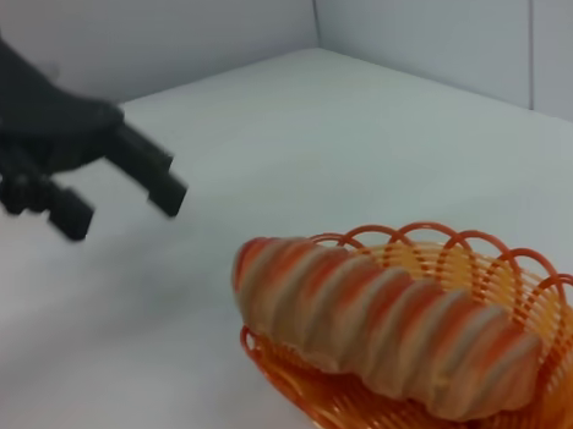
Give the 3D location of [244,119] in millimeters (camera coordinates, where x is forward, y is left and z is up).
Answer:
(798, 45, 102)

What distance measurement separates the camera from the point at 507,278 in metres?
0.373

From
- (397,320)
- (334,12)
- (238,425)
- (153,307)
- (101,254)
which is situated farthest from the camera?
(334,12)

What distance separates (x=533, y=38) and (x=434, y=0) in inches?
5.62

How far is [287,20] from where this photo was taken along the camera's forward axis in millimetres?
985

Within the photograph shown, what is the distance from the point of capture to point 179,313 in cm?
47.7

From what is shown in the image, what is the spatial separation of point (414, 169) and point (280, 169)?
12.2cm

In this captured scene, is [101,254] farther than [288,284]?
Yes

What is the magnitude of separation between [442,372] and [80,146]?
0.235 metres

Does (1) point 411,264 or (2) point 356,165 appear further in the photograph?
(2) point 356,165

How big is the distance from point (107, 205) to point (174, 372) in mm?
266

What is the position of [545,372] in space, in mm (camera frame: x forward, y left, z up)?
(339, -120, -73)

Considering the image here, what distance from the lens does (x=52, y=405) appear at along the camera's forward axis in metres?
0.418

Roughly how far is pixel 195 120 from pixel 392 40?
24.3 centimetres

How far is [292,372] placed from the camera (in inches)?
14.60

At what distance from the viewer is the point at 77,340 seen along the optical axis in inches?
18.55

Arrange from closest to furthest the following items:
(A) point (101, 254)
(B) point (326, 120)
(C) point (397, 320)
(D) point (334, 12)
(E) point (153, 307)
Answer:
(C) point (397, 320)
(E) point (153, 307)
(A) point (101, 254)
(B) point (326, 120)
(D) point (334, 12)

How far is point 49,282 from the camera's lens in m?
0.547

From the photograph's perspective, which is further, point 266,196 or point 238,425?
point 266,196

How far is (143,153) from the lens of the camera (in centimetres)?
43.8

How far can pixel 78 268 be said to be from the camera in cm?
55.9

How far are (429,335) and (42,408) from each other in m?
0.225

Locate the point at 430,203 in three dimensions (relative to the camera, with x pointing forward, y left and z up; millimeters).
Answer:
(546, -107, 8)
